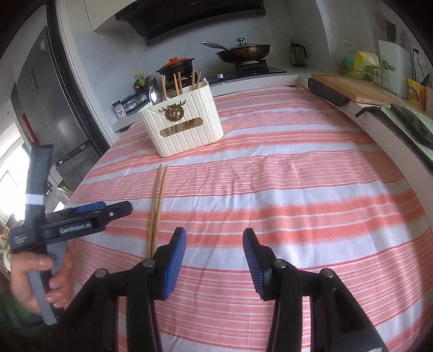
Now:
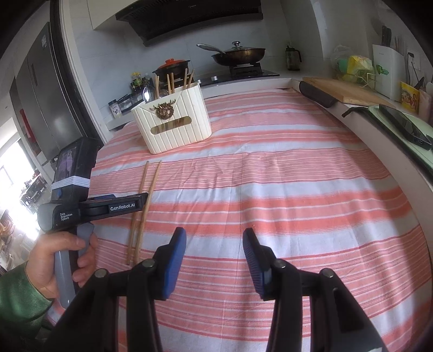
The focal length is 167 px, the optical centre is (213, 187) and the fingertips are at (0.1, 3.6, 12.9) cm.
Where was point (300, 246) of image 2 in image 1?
[323, 256]
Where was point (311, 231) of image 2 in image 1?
[332, 239]
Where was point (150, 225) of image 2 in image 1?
[166, 236]
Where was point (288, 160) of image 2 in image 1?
[306, 164]
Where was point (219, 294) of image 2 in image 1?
[244, 307]
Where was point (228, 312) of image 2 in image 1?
[254, 325]
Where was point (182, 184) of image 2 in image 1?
[197, 190]
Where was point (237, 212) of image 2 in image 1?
[258, 220]
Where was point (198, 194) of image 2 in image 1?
[215, 201]
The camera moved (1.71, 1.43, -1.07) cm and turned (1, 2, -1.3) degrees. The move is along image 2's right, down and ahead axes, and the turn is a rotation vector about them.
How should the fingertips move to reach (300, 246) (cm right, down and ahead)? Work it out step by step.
In image 1: (323, 256)
Lens distortion: too large to triangulate
Depth by eye: about 14.9 cm
Right of the camera: about 9.1 cm
Down from the camera: about 6.2 cm
Offset = (right, down, depth) - fingertips = (9.1, 6.2, 14.9) - (0.1, 3.6, 12.9) = (9.0, 2.6, 2.0) cm
Between the fingers? no
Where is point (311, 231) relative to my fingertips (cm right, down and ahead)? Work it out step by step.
In image 1: (332, 239)
Lens distortion: too large to triangulate
Depth by eye: about 15.7 cm
Right of the camera: about 10.8 cm
Down from the camera: about 4.9 cm
Offset = (right, down, depth) - fingertips = (10.8, 4.9, 15.7) - (0.1, 3.6, 12.9) = (10.7, 1.3, 2.8) cm
Between the fingers? no
